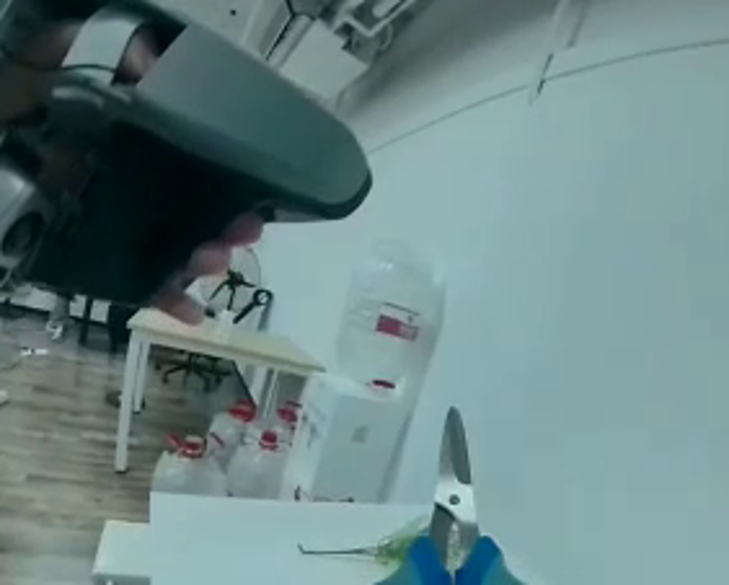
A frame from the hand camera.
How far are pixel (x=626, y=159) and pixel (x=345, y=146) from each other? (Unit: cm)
109.6cm
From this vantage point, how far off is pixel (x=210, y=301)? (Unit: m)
4.053m
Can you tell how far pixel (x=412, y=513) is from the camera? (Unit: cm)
64.8cm
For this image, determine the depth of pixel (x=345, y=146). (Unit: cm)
14.2cm
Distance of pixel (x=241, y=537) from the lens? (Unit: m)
0.455m
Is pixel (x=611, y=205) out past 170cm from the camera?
no
